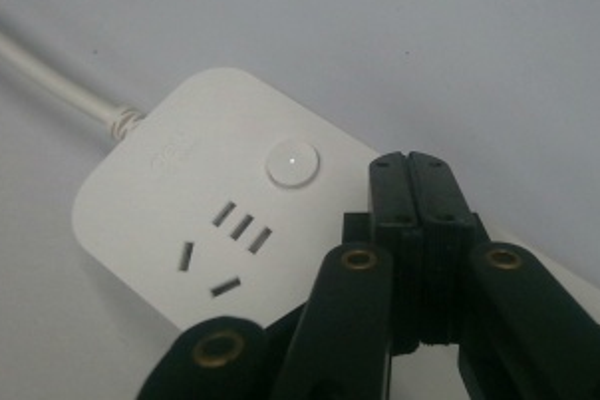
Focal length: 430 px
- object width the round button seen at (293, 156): 0.6 inches
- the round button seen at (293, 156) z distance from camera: 4.8 inches
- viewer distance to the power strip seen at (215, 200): 4.6 inches
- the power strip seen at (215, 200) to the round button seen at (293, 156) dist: 0.9 inches
